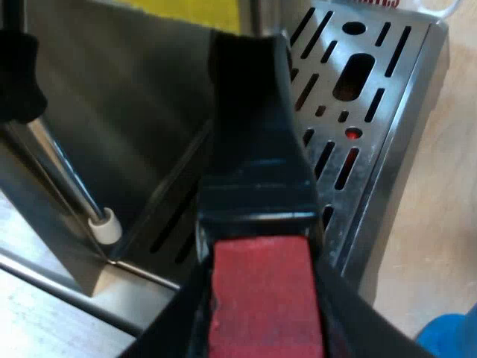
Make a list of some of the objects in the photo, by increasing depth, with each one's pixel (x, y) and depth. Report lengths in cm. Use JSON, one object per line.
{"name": "silver espresso machine", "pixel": [98, 197], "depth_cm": 21.4}
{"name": "blue plastic object", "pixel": [449, 335], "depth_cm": 23.6}

